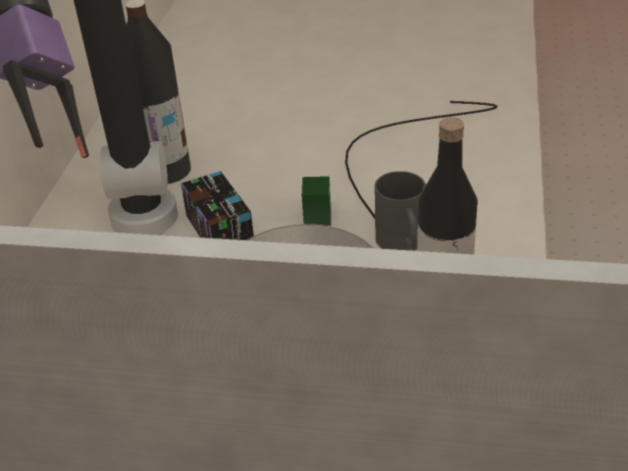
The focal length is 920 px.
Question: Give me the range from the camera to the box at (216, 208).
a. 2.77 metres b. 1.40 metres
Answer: b

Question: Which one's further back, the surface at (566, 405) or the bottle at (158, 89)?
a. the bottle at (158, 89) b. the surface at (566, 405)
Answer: a

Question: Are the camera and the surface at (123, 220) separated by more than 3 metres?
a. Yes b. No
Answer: b

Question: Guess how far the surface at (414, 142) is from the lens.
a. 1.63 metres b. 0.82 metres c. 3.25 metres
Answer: a

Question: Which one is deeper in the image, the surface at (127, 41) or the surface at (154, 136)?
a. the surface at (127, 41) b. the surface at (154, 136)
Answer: b

